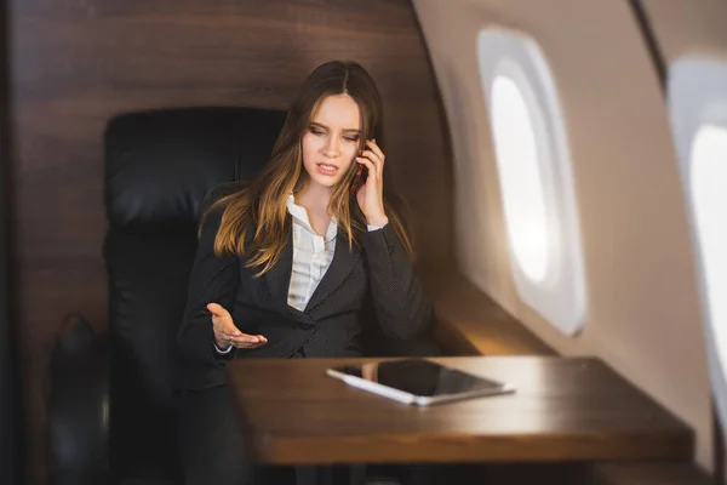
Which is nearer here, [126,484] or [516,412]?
[516,412]

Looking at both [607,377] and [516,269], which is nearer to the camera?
[607,377]

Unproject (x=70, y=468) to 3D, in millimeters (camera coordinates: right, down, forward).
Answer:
(-573, 442, 2439)

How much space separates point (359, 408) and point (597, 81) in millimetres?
692

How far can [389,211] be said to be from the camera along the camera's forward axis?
2.88 m

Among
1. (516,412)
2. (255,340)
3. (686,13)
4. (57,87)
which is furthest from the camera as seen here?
(57,87)

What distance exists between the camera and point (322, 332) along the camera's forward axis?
2785mm

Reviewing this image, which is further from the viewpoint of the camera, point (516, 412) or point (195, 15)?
point (195, 15)

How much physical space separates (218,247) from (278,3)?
0.88m

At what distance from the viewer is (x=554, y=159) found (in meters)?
2.47

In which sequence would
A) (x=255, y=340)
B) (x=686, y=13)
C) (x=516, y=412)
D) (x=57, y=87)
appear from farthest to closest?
(x=57, y=87) > (x=255, y=340) > (x=516, y=412) > (x=686, y=13)

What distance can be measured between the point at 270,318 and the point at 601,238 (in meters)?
0.81

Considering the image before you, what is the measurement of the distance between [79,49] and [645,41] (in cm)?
185

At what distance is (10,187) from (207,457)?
113 centimetres

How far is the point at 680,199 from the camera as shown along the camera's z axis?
1893 millimetres

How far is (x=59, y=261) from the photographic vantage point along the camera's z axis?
3.37 metres

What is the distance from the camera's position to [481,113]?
9.79ft

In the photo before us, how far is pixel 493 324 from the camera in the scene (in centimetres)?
285

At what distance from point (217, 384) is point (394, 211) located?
1.88 ft

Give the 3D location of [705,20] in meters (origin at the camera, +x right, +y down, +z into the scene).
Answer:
(0.44, -0.28, 1.58)

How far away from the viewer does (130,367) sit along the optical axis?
2.86 metres

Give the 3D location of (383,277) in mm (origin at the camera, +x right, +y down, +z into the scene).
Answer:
(45, 78, 2799)

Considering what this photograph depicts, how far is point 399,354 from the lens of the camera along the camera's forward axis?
287cm
